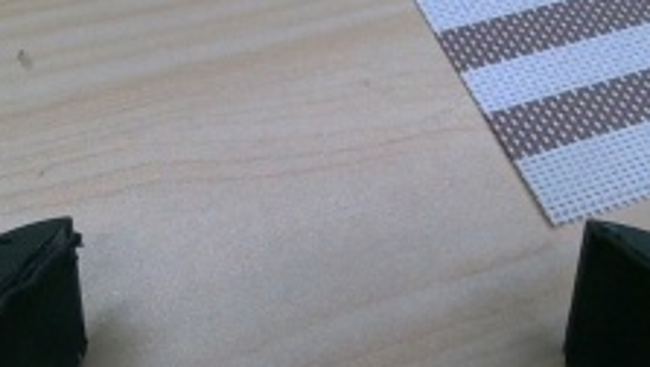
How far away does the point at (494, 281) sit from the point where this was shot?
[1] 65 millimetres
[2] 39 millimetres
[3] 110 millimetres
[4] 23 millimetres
3
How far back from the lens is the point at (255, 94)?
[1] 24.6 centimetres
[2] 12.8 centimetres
2
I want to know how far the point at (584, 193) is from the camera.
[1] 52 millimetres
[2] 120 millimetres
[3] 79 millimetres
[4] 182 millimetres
2
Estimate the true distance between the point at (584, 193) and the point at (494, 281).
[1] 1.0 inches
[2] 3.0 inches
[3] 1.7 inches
1
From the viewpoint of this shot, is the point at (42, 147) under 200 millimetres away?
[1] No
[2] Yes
2
